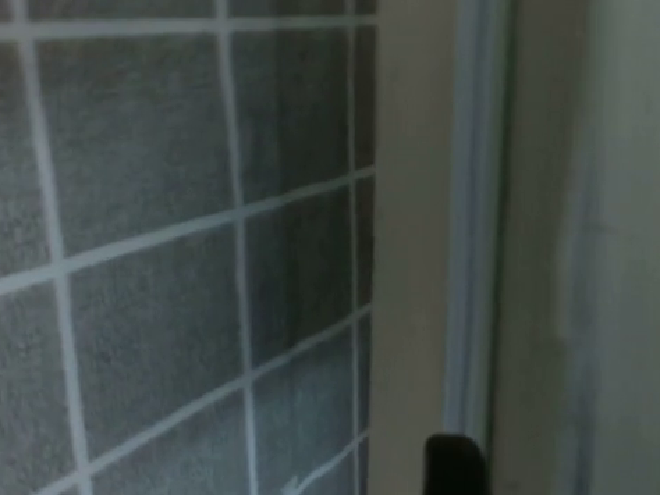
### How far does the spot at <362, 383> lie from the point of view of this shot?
Its depth is about 27 centimetres.

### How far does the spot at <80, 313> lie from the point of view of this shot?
Its depth is about 17 centimetres.

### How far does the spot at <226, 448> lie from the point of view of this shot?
Its depth is about 21 centimetres.

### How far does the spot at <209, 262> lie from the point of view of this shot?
Its depth is about 20 centimetres.

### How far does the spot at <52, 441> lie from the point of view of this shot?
Its depth is about 16 centimetres.

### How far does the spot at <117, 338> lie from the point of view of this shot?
Its depth is about 17 centimetres.

